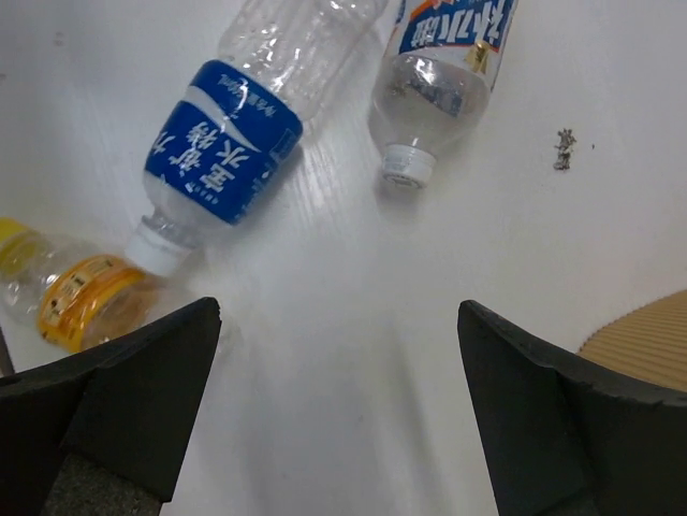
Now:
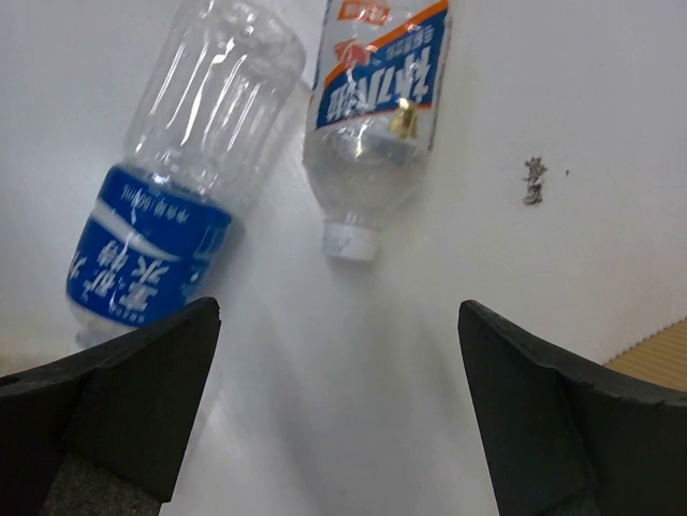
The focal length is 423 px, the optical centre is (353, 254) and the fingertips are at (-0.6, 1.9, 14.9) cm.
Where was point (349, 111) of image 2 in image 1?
[432, 40]
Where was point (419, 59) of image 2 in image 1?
[495, 7]
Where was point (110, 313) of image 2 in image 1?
[188, 190]
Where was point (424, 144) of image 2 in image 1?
[489, 83]
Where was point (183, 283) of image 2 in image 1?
[255, 177]
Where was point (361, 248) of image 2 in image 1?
[421, 171]
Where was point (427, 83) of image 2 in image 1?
[499, 29]
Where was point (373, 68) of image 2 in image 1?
[456, 7]
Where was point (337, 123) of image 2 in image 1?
[419, 49]
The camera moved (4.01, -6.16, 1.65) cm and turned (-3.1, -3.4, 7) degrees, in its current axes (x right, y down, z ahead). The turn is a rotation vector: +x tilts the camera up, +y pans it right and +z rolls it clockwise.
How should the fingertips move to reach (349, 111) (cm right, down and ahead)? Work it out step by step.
In image 1: (432, 40)
Lens distortion: small
Without the rotation = (432, 40) rotated by (3.1, 3.4, -7) degrees = (432, -2)
Disparity in y = -2 - 111 = -113 px
Pixels from centre = -2 - 254 = -256 px
Depth = (focal length × move down - pixels from centre × move ahead) / disparity = (423 × (-6.16) - (-256) × 1.65) / (-113) = (-2605.68 - (-422.4)) / (-113) = -2183.28 / (-113) = 19.3 cm
Right of the camera = (x - centre x) × depth / focal length = (349 - 353) × 19.3 / 423 = -0.2 cm
Down from the camera = (y - centre y) × depth / focal length = (111 - 254) × 19.3 / 423 = -6.5 cm
Offset = (right, down, depth) - fingertips = (-0.2, -6.5, 19.3) - (-0.6, 1.9, 14.9) = (0.4, -8.4, 4.4) cm
Would closing now pinch that exact spot? no
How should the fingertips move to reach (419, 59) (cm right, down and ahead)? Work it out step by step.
In image 1: (495, 7)
Lens distortion: small
Without the rotation = (495, 7) rotated by (3.1, 3.4, -7) degrees = (494, -48)
Disparity in y = -48 - 59 = -107 px
Pixels from centre = -48 - 254 = -302 px
Depth = (focal length × move down - pixels from centre × move ahead) / disparity = (423 × (-6.16) - (-302) × 1.65) / (-107) = (-2605.68 - (-498.3)) / (-107) = -2107.38 / (-107) = 19.7 cm
Right of the camera = (x - centre x) × depth / focal length = (419 - 353) × 19.7 / 423 = 3.1 cm
Down from the camera = (y - centre y) × depth / focal length = (59 - 254) × 19.7 / 423 = -9.1 cm
Offset = (right, down, depth) - fingertips = (3.1, -9.1, 19.7) - (-0.6, 1.9, 14.9) = (3.7, -11.0, 4.8) cm
Would closing now pinch that exact spot? no
